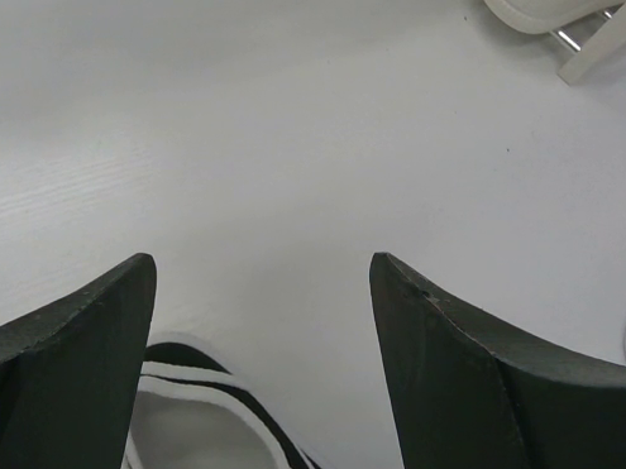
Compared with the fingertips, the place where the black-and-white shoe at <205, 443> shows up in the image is lower.
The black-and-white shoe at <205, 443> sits 19 centimetres from the gripper's fingertips.
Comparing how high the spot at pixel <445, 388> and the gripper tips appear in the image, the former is lower.
